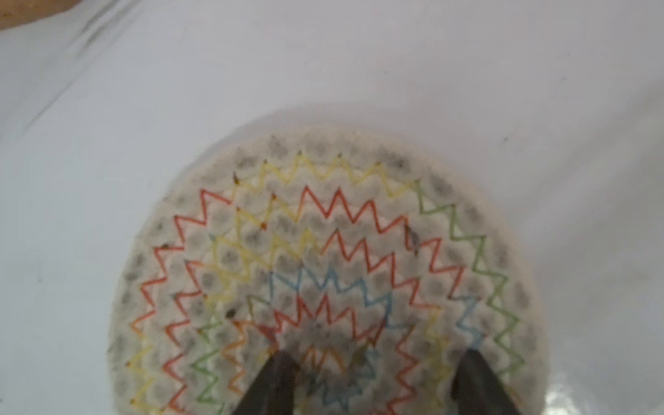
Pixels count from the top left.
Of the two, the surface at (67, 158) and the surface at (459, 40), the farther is the surface at (67, 158).
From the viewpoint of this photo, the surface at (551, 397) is 0.10 m away.
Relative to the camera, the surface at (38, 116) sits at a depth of 0.12 m.
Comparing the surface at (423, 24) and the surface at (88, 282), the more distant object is the surface at (88, 282).
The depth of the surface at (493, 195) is 0.10 m.
